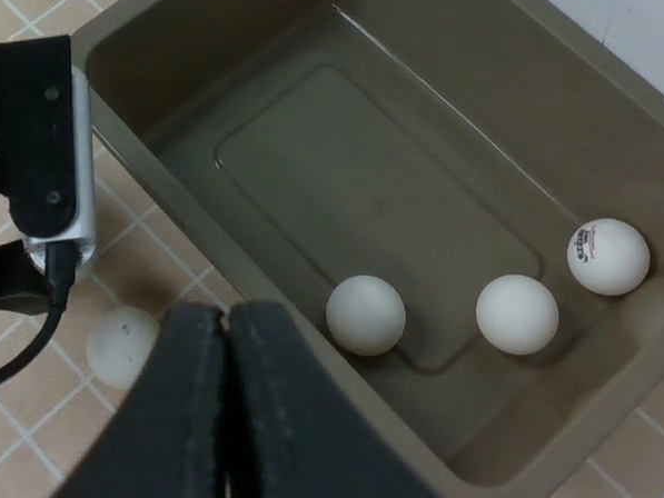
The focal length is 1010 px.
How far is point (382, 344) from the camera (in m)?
0.503
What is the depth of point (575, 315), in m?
0.540
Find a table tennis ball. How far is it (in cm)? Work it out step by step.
Position in the image: (608, 255)
Endpoints: (581, 284), (635, 230)
Size in the image = √((635 − 581)² + (284 − 230)²) = 76 px
Actual size ≈ 3.9 cm
Distance = focal length × actual size / size in the image = 1010 × 3.9 / 76 = 51.8 cm
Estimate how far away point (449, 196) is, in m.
0.573
